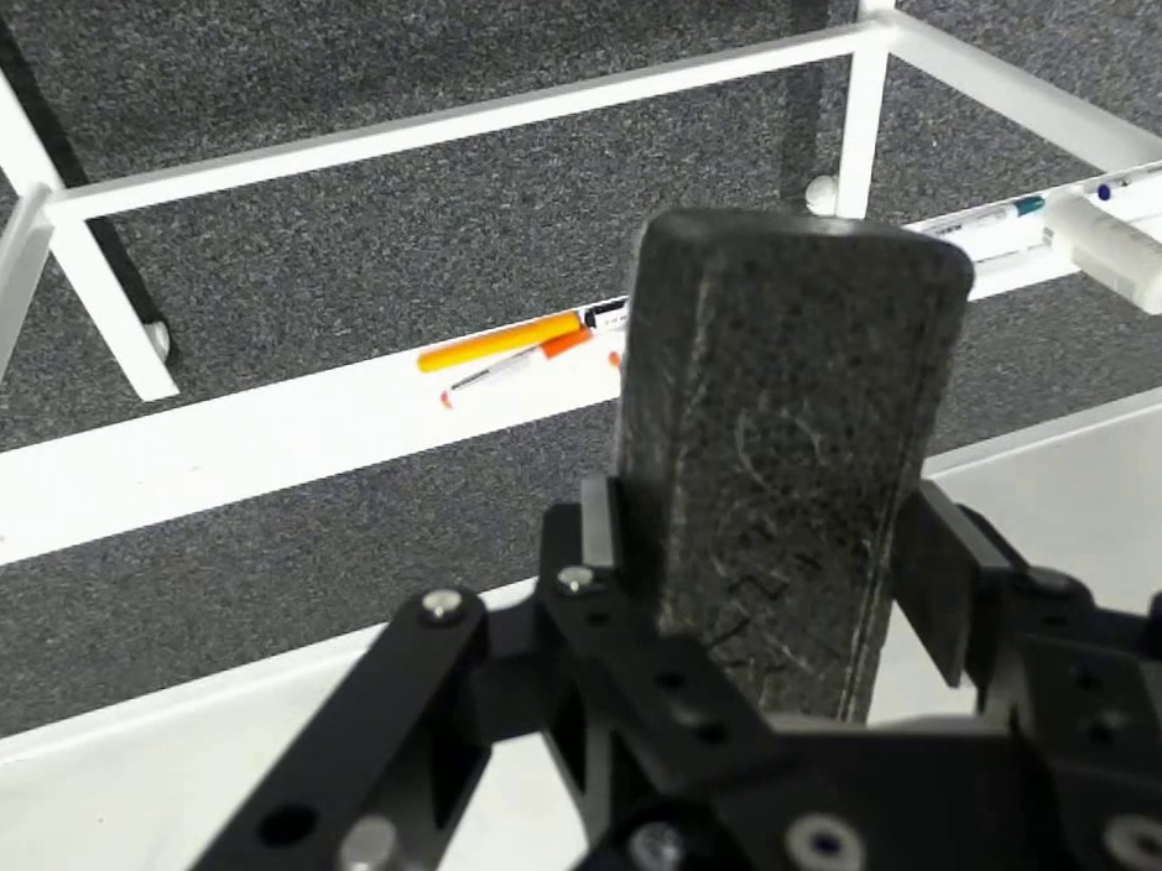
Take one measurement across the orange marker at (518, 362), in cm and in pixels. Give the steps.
Actual span ≈ 13.4 cm
Opposite edges: (441, 401), (587, 329)
Span in the image = sqrt((587 - 441)^2 + (401 - 329)^2) = 163 px
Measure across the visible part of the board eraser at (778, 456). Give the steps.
Actual span ≈ 5.2 cm
Opposite edges: (619, 417), (913, 489)
Span in the image = sqrt((913 - 619)^2 + (489 - 417)^2) = 303 px
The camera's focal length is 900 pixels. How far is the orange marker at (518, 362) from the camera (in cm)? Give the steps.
Depth = focal length * actual span / span in the image = 900 * 13.4 / 163 = 74.0 cm
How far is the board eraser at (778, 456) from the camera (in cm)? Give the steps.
Depth = focal length * actual span / span in the image = 900 * 5.2 / 303 = 15.4 cm
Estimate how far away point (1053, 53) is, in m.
1.730
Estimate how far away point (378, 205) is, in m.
1.358
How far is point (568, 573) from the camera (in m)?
0.125
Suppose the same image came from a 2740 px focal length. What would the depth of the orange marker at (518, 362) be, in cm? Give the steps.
Depth = focal length * actual span / span in the image = 2740 * 13.4 / 163 = 225.3 cm
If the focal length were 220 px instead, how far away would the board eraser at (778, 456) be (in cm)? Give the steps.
Depth = focal length * actual span / span in the image = 220 * 5.2 / 303 = 3.8 cm
